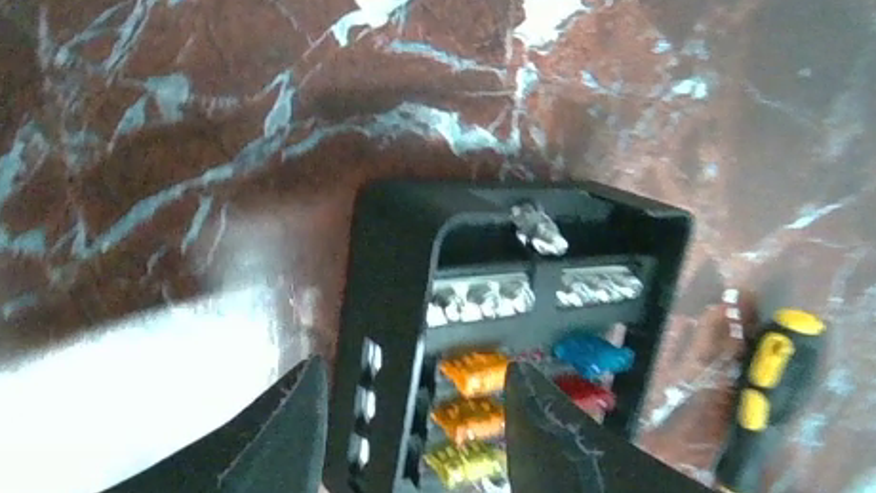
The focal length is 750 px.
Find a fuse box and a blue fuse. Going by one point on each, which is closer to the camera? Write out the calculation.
Fuse box: pixel (473, 276), depth ≈ 16.8 cm
Blue fuse: pixel (595, 356), depth ≈ 19.3 cm
Depths: 16.8 < 19.3
Closer: fuse box
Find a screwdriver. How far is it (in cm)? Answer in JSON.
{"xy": [781, 366], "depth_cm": 28.5}
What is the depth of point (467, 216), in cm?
15.1
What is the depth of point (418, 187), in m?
0.17
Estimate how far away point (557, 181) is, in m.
0.20
